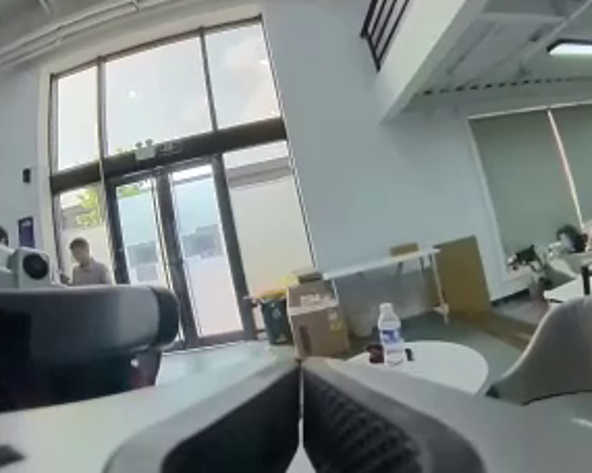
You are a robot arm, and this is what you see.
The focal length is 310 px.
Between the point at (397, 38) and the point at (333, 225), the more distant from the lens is the point at (333, 225).
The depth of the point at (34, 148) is 3.52 m.
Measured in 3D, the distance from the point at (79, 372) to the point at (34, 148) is 5.08 m.
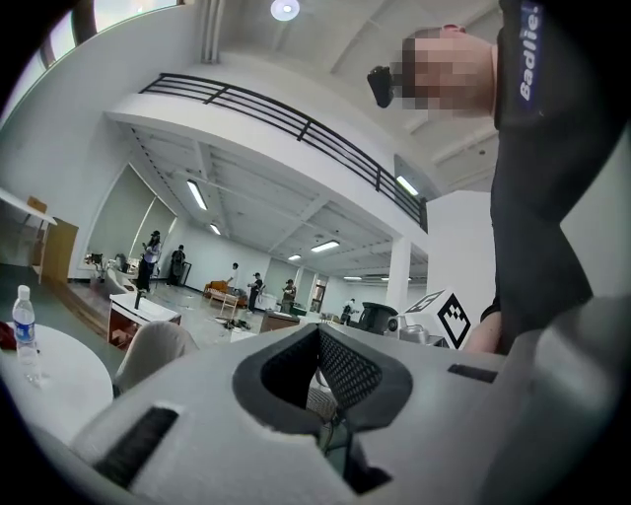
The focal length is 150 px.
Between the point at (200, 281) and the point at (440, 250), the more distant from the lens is the point at (200, 281).
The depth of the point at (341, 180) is 1.81 m.
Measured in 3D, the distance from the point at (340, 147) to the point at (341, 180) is 0.84 m.
